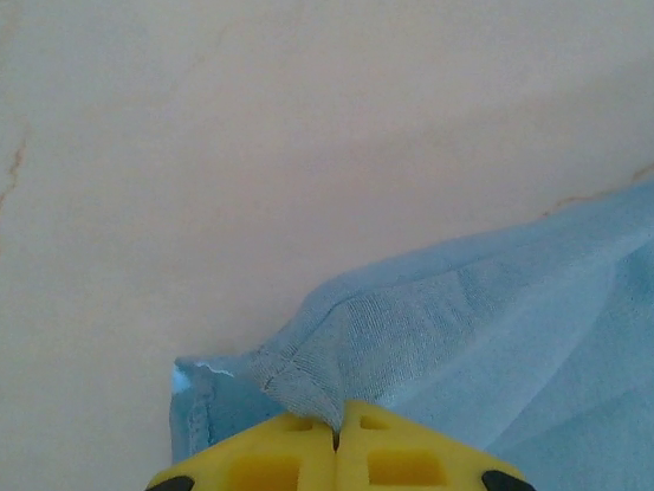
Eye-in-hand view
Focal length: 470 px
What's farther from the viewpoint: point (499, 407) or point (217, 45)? Point (217, 45)
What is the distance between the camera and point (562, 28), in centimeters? About 20.4 centimeters
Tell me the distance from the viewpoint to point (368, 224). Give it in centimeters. About 18.0 centimeters
